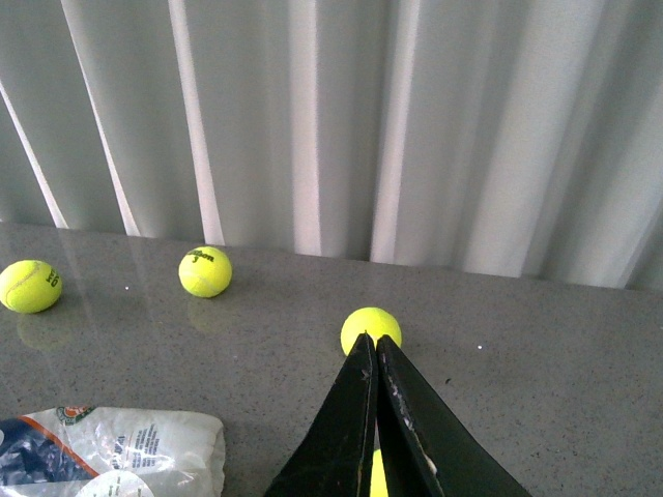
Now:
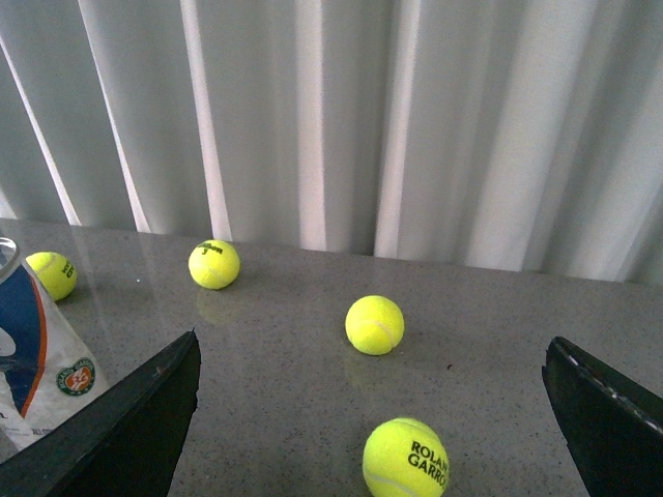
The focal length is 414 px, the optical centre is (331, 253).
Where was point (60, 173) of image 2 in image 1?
[45, 175]
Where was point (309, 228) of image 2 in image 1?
[303, 232]
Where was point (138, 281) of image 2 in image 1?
[127, 288]
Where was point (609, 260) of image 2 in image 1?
[610, 266]
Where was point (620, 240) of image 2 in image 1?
[621, 247]
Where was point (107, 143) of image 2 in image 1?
[94, 144]
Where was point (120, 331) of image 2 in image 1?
[107, 343]
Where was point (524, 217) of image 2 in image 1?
[524, 223]
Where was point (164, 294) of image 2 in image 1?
[153, 302]
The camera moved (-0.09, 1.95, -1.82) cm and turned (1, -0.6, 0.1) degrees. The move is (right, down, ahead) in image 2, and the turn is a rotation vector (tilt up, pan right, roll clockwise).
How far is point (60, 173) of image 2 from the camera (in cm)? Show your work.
Same point in image 1: (45, 175)
Lens distortion: small
Corrected for the turn = (45, 175) rotated by (-1, 0.6, -0.1) degrees = (52, 183)
Disparity in y = 183 − 173 = 10 px
Pixels from centre = 183 − 253 = -70 px
Depth = (focal length × move down − pixels from centre × move ahead) / disparity = (414 × 1.95 − (-70) × (-1.82)) / 10 = (807.3 − 127.4) / 10 = 679.9 / 10 = 68.0 cm
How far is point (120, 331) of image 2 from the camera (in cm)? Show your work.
Same point in image 1: (107, 343)
Lens distortion: small
Corrected for the turn = (107, 343) rotated by (-1, 0.6, -0.1) degrees = (112, 350)
Disparity in y = 350 − 331 = 19 px
Pixels from centre = 350 − 253 = 97 px
Depth = (focal length × move down − pixels from centre × move ahead) / disparity = (414 × 1.95 − 97 × (-1.82)) / 19 = (807.3 − (-176.54)) / 19 = 983.84 / 19 = 51.8 cm
